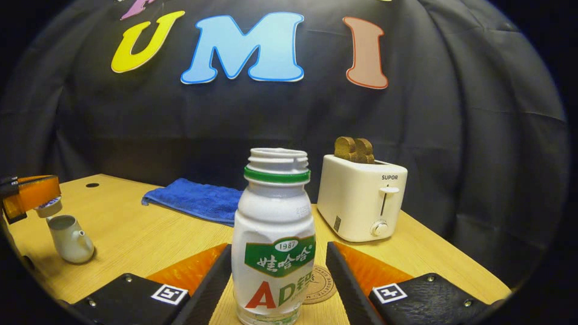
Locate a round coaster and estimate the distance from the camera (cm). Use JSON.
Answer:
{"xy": [324, 286], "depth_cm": 20.7}

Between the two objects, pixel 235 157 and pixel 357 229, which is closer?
pixel 357 229

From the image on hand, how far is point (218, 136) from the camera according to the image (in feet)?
1.643

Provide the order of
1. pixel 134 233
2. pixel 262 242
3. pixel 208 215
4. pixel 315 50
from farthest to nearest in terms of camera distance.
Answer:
pixel 315 50 > pixel 208 215 > pixel 134 233 > pixel 262 242

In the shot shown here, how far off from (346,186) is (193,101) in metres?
0.466

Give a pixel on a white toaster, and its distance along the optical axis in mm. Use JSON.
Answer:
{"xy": [359, 198], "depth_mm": 304}

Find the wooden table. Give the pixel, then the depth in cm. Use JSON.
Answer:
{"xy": [145, 242], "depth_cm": 24.0}

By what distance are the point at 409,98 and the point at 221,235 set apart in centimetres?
68.3

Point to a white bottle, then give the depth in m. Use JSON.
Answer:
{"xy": [271, 255], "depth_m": 0.096}

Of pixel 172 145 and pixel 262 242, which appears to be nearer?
pixel 262 242

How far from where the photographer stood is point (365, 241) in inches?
13.10

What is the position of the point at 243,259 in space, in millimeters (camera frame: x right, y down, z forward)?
(-27, 67, 102)

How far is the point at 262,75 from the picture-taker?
0.469 m

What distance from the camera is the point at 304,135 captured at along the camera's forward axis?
510mm

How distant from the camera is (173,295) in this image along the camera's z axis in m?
0.058

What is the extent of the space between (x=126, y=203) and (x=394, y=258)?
632 mm

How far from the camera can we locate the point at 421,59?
1.533ft

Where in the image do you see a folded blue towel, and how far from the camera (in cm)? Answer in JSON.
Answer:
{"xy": [196, 200], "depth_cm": 42.0}

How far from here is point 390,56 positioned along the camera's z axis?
0.487 meters

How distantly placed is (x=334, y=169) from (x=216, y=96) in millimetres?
375

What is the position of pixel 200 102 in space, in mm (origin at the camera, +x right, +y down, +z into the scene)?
(-246, -191, 476)

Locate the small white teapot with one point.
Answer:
(69, 238)

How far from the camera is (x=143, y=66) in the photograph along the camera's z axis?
1.426 feet
